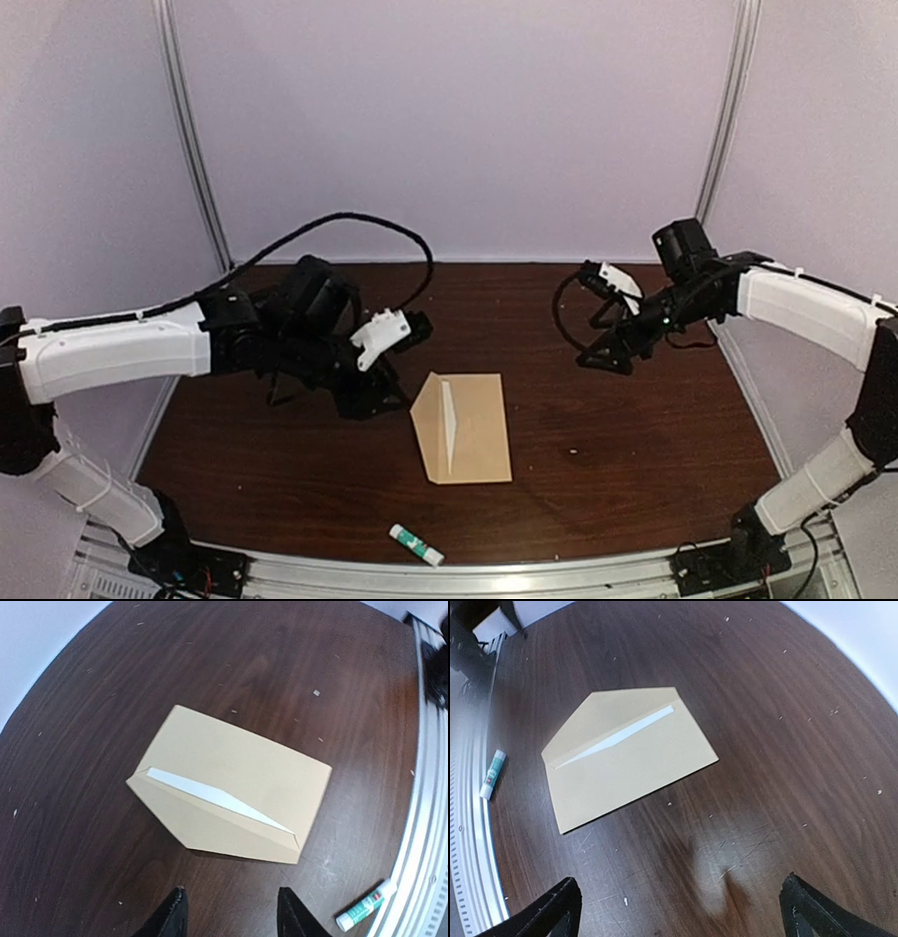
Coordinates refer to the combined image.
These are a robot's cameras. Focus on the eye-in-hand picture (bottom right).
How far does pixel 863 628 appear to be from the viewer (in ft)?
1.001

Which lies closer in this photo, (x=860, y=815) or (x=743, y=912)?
(x=743, y=912)

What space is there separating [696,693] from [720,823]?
0.612ft

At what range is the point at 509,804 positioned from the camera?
0.960ft

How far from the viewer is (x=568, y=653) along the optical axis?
16.33 inches

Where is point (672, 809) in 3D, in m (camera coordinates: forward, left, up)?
(0.270, 0.006, -0.049)

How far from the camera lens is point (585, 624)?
457 mm

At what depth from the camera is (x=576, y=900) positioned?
8.7 centimetres

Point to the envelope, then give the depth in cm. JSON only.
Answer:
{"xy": [639, 772], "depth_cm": 29.1}

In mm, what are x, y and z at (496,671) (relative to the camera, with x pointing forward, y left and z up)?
(442, 453, 239)

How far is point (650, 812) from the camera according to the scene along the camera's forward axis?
27.1 cm

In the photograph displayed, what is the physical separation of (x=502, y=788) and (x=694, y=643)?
1.324 ft

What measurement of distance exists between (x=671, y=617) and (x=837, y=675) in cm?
34.3

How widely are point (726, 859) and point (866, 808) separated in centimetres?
20.2

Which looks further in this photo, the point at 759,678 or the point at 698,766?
the point at 759,678

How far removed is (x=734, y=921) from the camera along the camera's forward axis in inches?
8.38

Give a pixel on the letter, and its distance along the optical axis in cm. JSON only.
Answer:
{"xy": [618, 738], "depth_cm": 31.4}

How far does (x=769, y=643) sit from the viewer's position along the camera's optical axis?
1.214 feet
